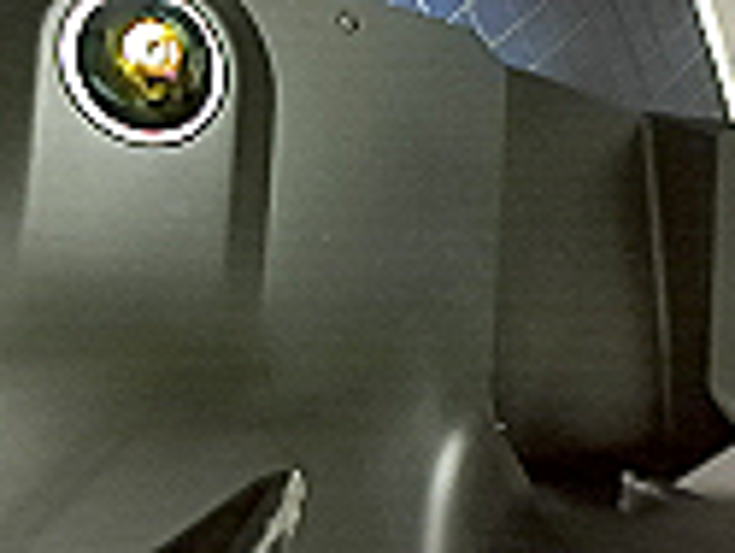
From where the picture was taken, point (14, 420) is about 16.4 cm away.
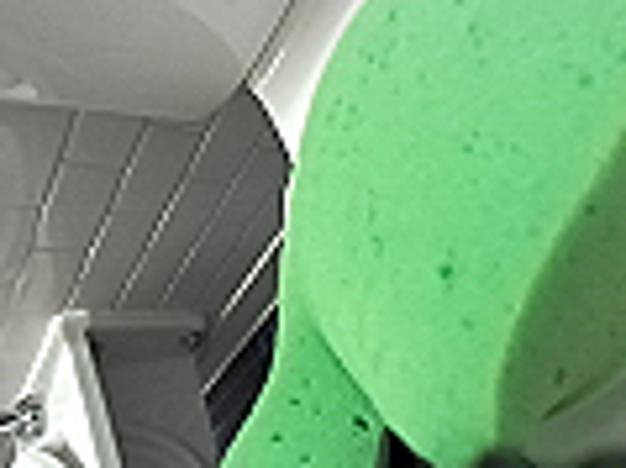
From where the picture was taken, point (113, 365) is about 93.7 cm away.
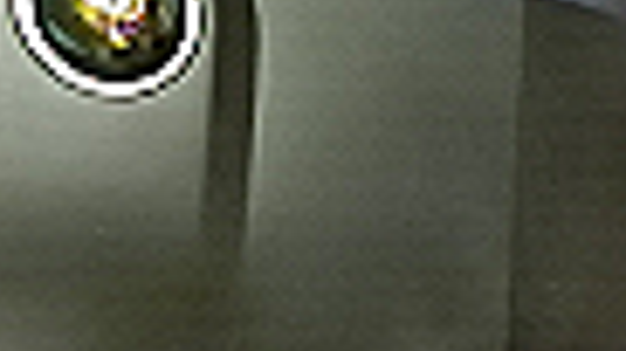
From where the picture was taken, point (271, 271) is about 22.0 cm away.
